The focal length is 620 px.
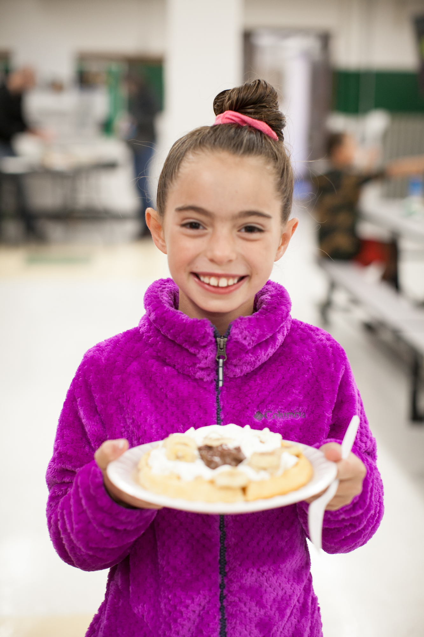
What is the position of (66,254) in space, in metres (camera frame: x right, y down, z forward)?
(-1.60, -0.70, 6.85)

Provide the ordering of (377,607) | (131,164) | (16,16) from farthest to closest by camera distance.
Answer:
(16,16)
(131,164)
(377,607)

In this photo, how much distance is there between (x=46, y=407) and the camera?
308 centimetres

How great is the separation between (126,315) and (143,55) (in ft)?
24.5

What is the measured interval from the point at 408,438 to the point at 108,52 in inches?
374

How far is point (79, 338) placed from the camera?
4.06 meters

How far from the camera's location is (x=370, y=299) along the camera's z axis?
3488 millimetres

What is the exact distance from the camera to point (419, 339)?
2.79 meters

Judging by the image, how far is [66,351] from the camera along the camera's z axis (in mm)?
3844

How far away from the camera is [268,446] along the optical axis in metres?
0.78

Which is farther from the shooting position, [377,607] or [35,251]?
[35,251]

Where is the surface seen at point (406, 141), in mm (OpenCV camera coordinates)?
(1761, -1601, 5625)

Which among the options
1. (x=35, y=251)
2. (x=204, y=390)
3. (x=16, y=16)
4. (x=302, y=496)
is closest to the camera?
(x=302, y=496)

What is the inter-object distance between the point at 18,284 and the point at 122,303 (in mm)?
1129

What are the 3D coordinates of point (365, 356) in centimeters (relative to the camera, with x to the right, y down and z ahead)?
(96, 24, 388)

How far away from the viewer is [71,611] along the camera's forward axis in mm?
1761

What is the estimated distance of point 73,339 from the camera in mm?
4055

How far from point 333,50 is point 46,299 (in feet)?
27.4

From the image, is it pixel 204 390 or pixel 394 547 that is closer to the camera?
pixel 204 390

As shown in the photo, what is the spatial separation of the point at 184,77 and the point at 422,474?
11.2ft

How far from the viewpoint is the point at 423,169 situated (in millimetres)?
4238

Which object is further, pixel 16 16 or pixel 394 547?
pixel 16 16

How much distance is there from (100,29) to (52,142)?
3.75 metres
